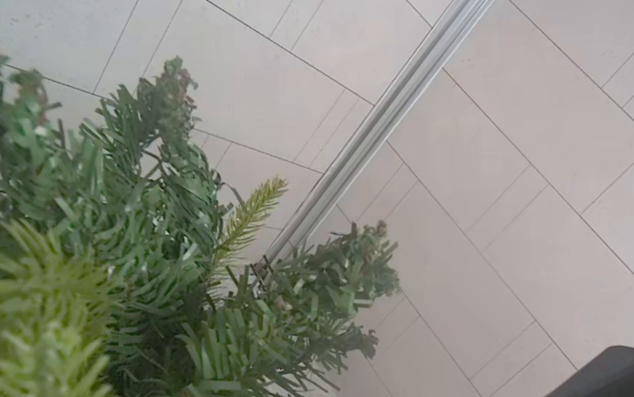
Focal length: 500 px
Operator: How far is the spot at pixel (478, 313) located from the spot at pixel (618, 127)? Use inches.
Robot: 12 in
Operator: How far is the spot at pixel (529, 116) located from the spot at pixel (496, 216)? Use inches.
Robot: 5 in
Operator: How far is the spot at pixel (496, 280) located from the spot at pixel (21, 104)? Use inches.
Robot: 26 in
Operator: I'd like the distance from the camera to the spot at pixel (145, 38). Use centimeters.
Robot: 54 cm
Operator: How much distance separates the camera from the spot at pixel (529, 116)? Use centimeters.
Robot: 68 cm
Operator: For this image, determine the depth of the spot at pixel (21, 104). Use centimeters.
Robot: 13 cm
